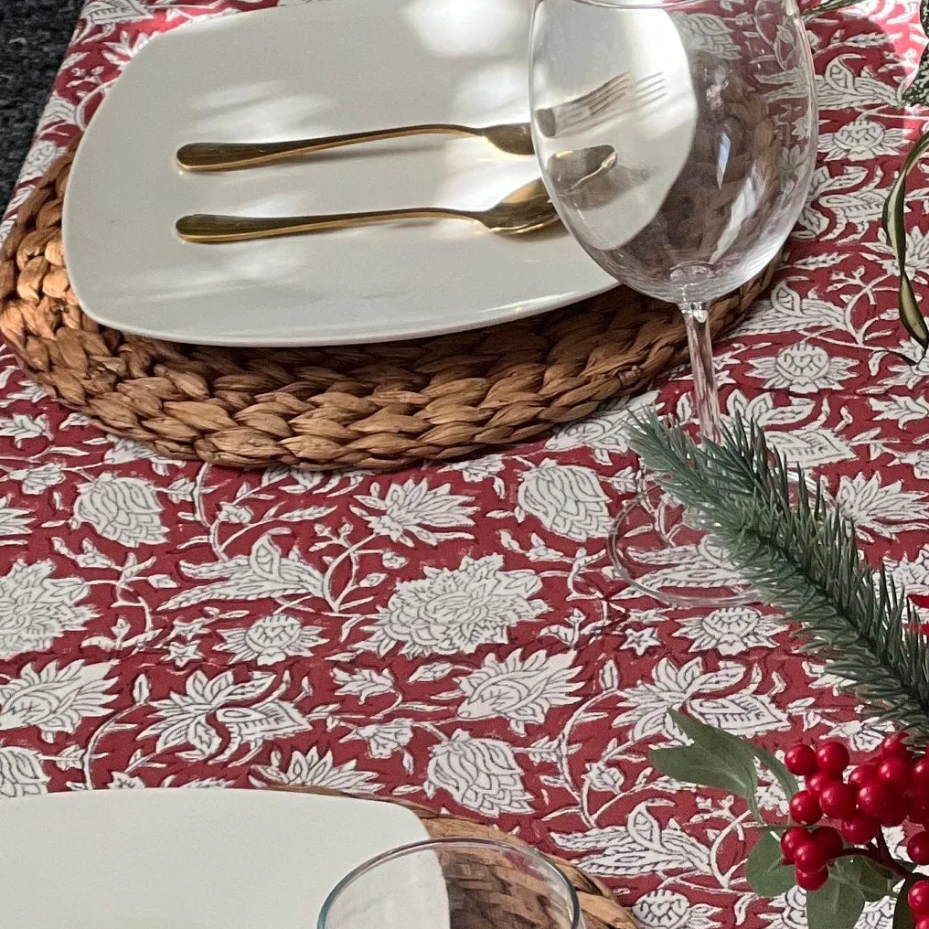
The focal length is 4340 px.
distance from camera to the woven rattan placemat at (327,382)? Roughly 1.86 m.
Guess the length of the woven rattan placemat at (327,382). It comes to about 0.30 m.
